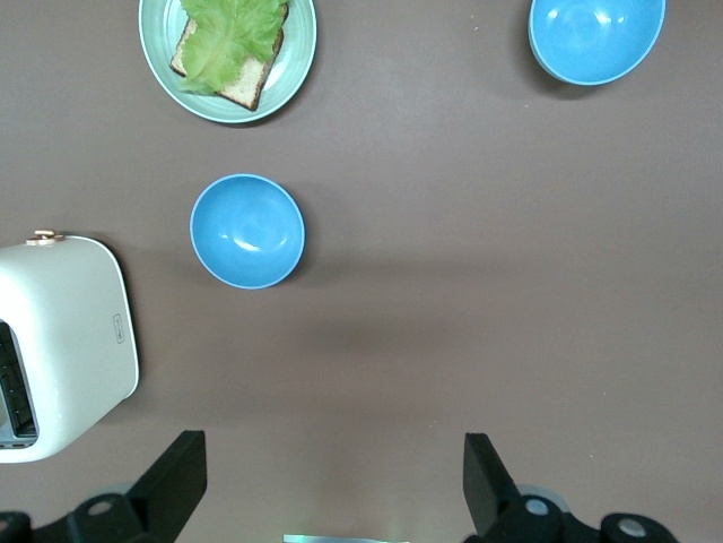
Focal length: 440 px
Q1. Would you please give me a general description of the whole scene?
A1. The view looks down on a plain grey-brown surface with two blue bowls, a pale green plate holding bread topped with lettuce, and a white toaster at the left. Two black gripper fingers reach in from the bottom edge, and much of the surface is empty.

Q2. What distance lies between the white toaster at (62,339) and the tips of the gripper in inches?
A2. approximately 16.6 in

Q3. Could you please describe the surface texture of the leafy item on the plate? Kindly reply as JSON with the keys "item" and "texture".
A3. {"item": "leafy item on the plate", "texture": "crinkled and ruffled"}

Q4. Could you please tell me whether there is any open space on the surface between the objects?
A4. Yes, there is plenty.

